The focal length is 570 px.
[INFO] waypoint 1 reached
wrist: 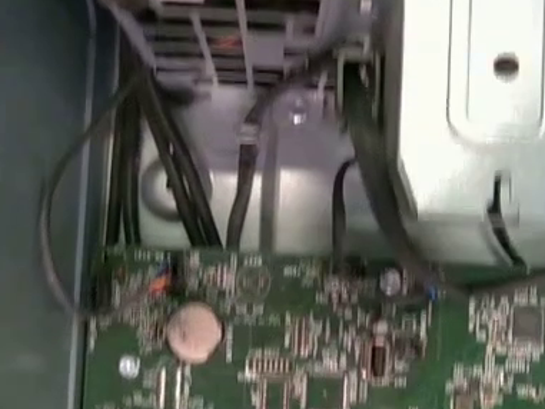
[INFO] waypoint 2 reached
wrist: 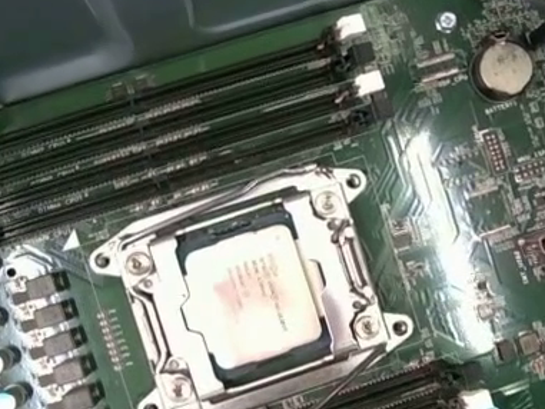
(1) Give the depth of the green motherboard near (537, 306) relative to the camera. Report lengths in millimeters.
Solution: 210 millimeters
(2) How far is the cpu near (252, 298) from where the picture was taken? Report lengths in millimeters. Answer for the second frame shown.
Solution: 197 millimeters
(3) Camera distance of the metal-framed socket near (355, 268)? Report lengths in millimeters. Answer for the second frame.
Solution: 201 millimeters
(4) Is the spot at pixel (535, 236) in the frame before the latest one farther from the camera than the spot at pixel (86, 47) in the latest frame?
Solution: yep
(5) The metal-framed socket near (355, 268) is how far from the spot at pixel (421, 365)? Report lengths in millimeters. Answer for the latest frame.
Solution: 44 millimeters
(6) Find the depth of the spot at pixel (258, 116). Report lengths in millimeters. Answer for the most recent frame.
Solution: 208 millimeters
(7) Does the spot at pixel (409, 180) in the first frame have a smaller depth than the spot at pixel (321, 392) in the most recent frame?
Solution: yep
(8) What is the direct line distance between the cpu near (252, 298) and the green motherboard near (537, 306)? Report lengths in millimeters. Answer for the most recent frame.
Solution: 108 millimeters
